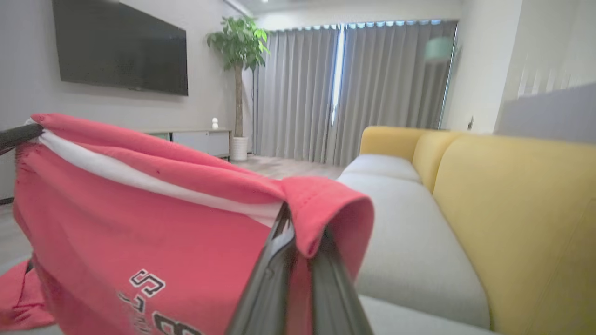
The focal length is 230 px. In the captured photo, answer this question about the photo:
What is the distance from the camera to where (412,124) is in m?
3.25

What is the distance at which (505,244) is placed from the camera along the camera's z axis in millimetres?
519

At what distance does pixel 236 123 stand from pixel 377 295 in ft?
11.06

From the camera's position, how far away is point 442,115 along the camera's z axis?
2980 millimetres

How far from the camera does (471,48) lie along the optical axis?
2.13 meters

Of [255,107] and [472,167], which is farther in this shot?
[255,107]

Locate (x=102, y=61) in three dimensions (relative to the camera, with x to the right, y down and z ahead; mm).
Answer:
(-1631, -1044, 1834)

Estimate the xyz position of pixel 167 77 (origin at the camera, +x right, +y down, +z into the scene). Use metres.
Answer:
(-1.402, -1.170, 2.423)

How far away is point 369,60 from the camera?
327.2cm

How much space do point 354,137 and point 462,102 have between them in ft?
5.16

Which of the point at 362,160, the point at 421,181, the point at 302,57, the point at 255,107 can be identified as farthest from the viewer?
the point at 255,107

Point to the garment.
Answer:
(140, 242)

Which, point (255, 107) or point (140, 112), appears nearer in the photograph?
point (140, 112)

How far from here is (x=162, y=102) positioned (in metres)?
2.50

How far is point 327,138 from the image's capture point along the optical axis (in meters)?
3.73

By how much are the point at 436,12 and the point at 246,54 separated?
2544 millimetres

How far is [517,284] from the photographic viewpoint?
0.46m

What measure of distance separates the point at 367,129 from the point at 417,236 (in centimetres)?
225.7
